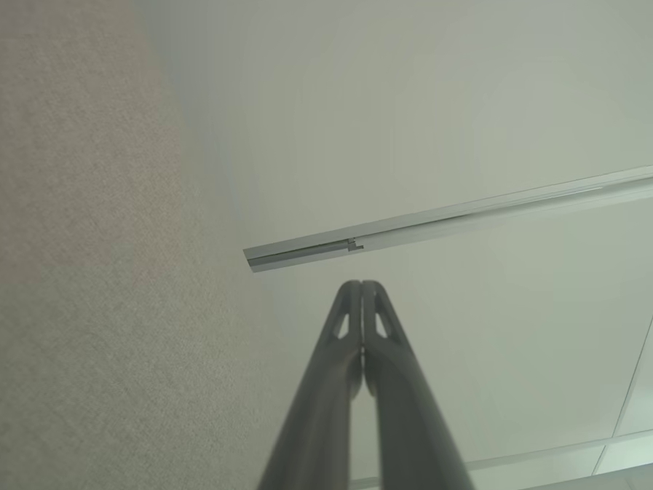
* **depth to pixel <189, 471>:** 0.243 m
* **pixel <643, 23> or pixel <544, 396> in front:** pixel <643, 23>
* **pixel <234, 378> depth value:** 0.333 m
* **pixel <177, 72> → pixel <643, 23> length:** 0.802 m
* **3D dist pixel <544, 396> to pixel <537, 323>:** 0.314 m
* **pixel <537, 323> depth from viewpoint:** 0.877 m
